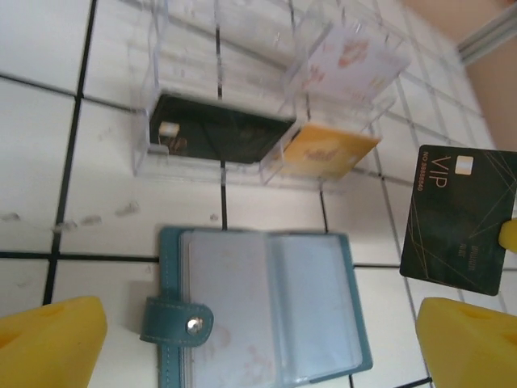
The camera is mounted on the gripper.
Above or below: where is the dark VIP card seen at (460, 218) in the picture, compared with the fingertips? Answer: The dark VIP card seen at (460, 218) appears above the fingertips in the picture.
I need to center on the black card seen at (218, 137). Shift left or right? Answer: Confirmed: left.
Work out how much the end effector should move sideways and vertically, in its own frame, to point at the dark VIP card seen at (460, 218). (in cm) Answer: It's 12.1 centimeters to the right and 2.5 centimeters down in the gripper's frame.
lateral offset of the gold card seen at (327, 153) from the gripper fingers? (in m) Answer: Maybe 0.056 meters to the right.
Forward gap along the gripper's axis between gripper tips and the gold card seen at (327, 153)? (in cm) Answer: 18.3 centimeters in the pointing direction.
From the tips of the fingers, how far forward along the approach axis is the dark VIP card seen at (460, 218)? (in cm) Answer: About 9.8 centimeters.
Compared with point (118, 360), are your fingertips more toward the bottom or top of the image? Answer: The fingertips are closer to the top edge than point (118, 360).
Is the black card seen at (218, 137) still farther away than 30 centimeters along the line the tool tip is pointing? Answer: no
